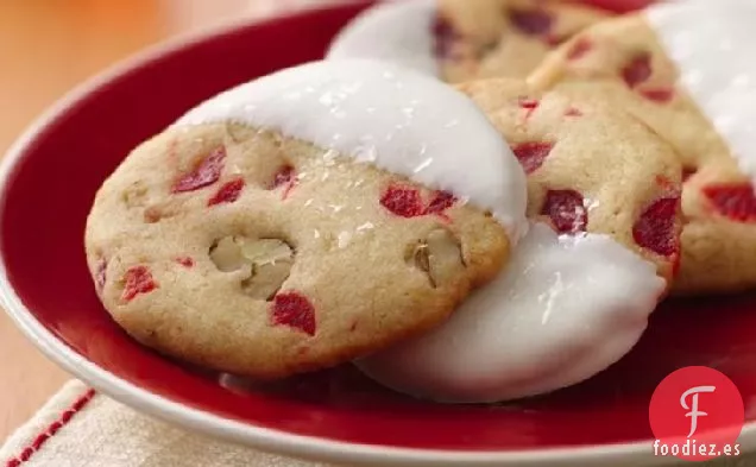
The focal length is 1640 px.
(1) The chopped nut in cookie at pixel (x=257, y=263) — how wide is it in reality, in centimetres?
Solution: It measures about 0.8 cm.
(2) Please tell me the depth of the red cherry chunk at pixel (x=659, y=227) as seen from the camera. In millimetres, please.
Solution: 242 mm from the camera.
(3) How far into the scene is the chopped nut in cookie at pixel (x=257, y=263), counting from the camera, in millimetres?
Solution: Its depth is about 244 mm.
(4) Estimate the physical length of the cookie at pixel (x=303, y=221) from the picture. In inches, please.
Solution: Maybe 2.6 in.
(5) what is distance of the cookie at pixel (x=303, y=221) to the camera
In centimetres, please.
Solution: Roughly 24.4 cm.
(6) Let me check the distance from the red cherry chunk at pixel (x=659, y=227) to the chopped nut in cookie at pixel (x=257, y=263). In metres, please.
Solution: Roughly 0.060 m.
